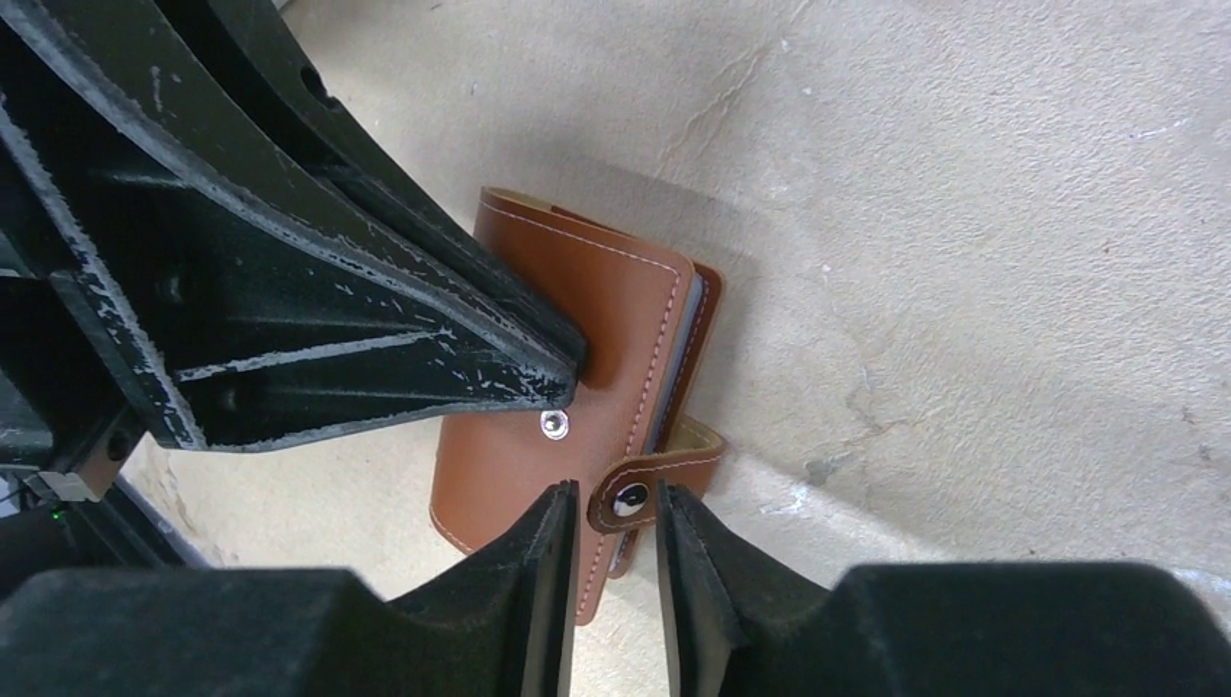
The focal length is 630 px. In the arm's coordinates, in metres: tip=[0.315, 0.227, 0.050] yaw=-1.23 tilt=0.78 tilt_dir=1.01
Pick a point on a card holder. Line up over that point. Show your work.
Card holder: at (639, 296)
Going straight down, the gripper lands at: (629, 462)
Offset right in the image ≈ -0.001 m
Offset up in the image ≈ 0.040 m
Image right, in the arm's axes = (cos(yaw), sin(yaw)) = (cos(-1.23), sin(-1.23)) = (0.334, -0.942)
Image up, in the arm's axes = (-sin(yaw), cos(yaw)) = (0.942, 0.334)
Move = offset right × image right + offset up × image up = -0.001 × (0.334, -0.942) + 0.040 × (0.942, 0.334) = (0.037, 0.014) m
Target = tip + move = (0.315, 0.227) + (0.037, 0.014) = (0.352, 0.241) m
Length of the move = √(0.037² + 0.014²) = 0.040 m
Already lined up (within 0.02 m)? 0.040 ≥ 0.02, so no
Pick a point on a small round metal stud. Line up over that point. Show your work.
Small round metal stud: at (635, 494)
Going straight down, the gripper lands at: (629, 462)
Offset right in the image ≈ 0.001 m
Offset up in the image ≈ -0.009 m
Image right, in the arm's axes = (cos(yaw), sin(yaw)) = (cos(-1.23), sin(-1.23)) = (0.334, -0.942)
Image up, in the arm's axes = (-sin(yaw), cos(yaw)) = (0.942, 0.334)
Move = offset right × image right + offset up × image up = 0.001 × (0.334, -0.942) + (-0.009) × (0.942, 0.334) = (-0.008, -0.004) m
Target = tip + move = (0.315, 0.227) + (-0.008, -0.004) = (0.307, 0.223) m
Length of the move = √((-0.008)² + (-0.004)²) = 0.009 m
Already lined up (within 0.02 m)? 0.009 < 0.02, so yes
